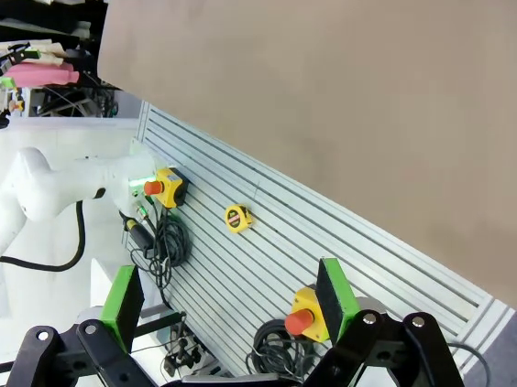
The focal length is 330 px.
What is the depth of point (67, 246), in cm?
205.9
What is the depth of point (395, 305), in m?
0.465
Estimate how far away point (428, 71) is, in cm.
29.9
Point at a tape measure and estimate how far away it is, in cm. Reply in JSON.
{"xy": [238, 218], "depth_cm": 70.1}
